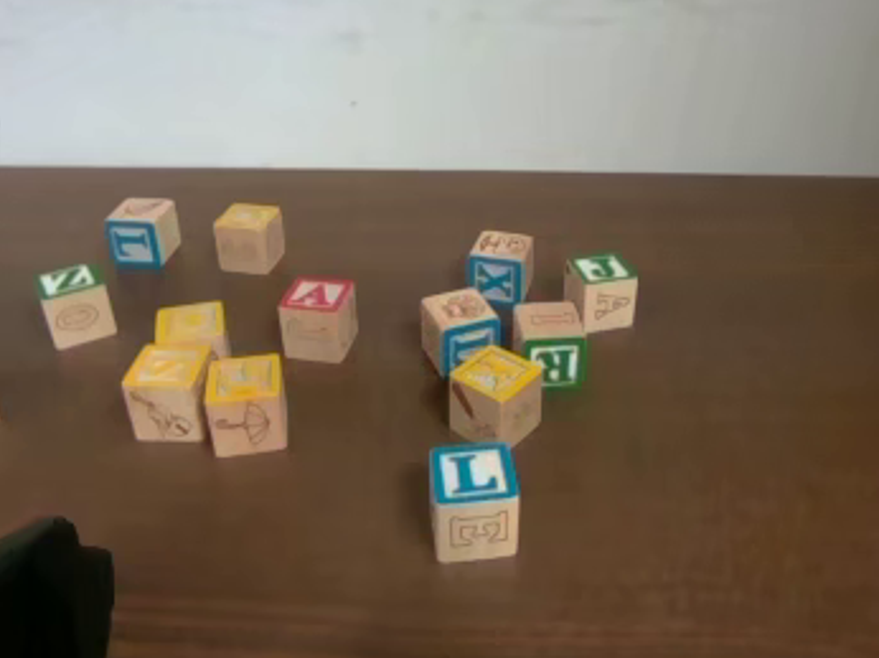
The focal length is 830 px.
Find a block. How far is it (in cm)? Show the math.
Location: (476, 473)
Endpoints: (471, 445), (480, 559)
Span in the image = sqrt((480 - 471)^2 + (559 - 445)^2) = 114 px
Real span: about 4.2 cm
Depth = focal length * real span / span in the image = 830 * 4.2 / 114 = 30.6 cm
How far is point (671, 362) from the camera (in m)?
0.420
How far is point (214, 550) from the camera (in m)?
0.311
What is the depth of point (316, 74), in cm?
59.8
